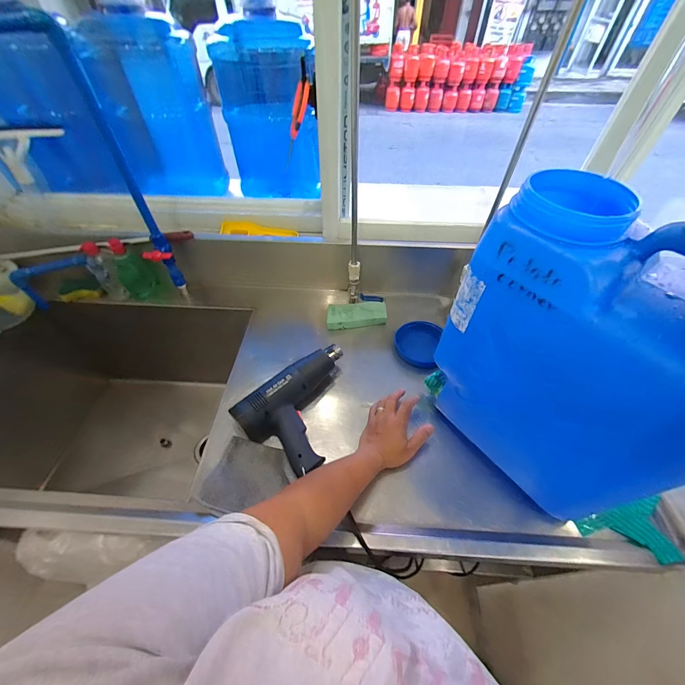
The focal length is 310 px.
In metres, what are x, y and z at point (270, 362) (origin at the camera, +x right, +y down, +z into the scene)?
(-0.164, 0.045, 0.704)

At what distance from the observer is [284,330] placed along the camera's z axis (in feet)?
2.476

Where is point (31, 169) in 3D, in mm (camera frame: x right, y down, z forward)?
(-729, -405, 725)

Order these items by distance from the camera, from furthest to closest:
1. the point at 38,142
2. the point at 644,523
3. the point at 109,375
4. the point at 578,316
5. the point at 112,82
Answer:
the point at 109,375 → the point at 112,82 → the point at 38,142 → the point at 644,523 → the point at 578,316

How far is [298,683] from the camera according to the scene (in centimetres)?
17.0

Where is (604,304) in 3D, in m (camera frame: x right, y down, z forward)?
(0.257, -0.037, 0.303)

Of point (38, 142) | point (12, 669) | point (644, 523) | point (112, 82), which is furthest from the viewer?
point (112, 82)

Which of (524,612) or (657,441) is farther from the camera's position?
(524,612)

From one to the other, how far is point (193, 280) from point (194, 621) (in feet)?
2.625

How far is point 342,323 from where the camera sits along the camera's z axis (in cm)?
76.1

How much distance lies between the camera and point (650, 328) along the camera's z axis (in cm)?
28.8

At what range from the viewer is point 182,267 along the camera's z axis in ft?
2.602

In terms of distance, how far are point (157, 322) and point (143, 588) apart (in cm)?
106.8

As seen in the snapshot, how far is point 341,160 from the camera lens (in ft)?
2.192

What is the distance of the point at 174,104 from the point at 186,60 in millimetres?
107

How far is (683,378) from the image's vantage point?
26.3 centimetres

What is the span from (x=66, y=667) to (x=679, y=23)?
0.974m

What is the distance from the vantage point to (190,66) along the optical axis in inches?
29.76

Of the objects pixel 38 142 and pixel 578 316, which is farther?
pixel 38 142

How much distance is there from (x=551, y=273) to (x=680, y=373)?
13.5 centimetres

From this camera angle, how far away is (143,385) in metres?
1.118

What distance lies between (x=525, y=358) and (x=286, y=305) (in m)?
0.567

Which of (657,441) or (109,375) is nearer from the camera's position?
(657,441)
